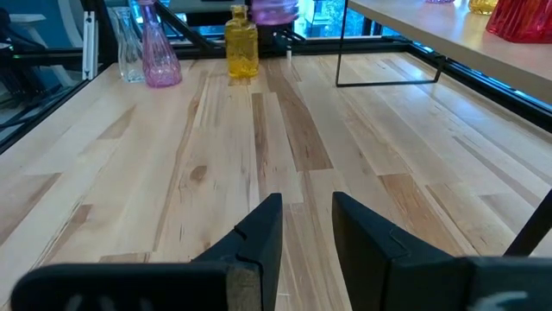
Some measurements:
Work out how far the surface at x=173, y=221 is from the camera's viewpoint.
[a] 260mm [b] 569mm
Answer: [a]
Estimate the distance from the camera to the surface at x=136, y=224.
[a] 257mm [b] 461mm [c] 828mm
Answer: [a]
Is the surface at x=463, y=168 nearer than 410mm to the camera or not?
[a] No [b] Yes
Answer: [b]
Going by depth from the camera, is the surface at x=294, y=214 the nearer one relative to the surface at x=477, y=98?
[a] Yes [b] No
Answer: [a]
